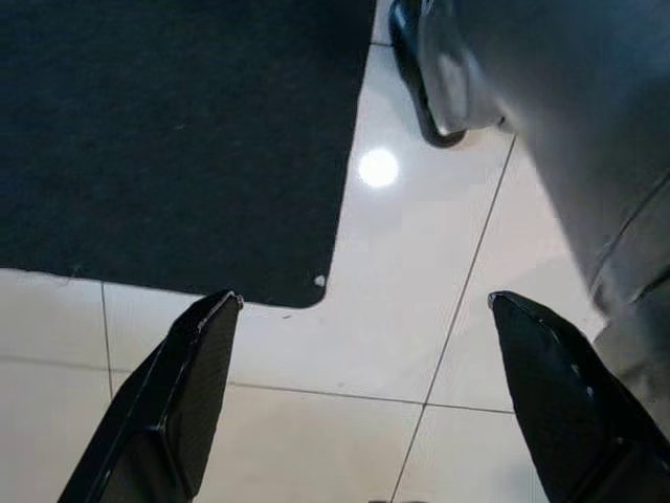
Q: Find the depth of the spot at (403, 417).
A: approximately 81.2 centimetres
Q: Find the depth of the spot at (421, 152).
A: approximately 59.8 centimetres
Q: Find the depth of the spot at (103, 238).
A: approximately 63.2 centimetres
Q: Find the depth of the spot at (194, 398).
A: approximately 7.9 centimetres
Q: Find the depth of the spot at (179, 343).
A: approximately 8.3 centimetres
